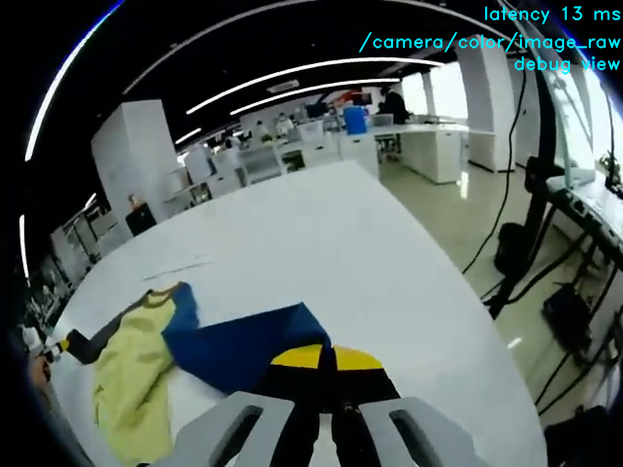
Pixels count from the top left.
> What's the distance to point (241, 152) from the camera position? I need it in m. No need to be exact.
approximately 2.0 m
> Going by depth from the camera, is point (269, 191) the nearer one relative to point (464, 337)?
no
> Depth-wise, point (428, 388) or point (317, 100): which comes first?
point (428, 388)
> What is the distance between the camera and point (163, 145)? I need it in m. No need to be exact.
approximately 2.2 m
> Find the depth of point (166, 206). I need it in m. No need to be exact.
approximately 2.3 m
